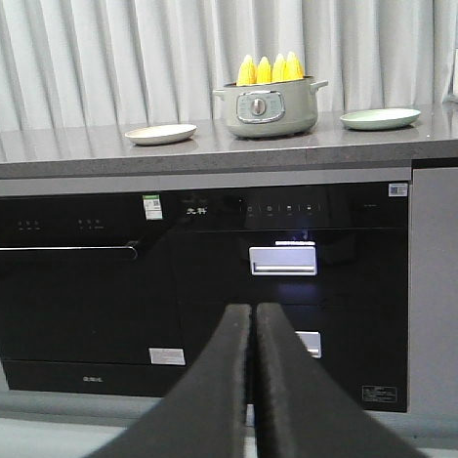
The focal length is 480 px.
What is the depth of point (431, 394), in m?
1.238
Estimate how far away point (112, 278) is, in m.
1.314
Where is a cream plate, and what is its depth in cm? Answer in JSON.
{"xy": [396, 121], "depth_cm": 115.1}
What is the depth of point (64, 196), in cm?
126.0
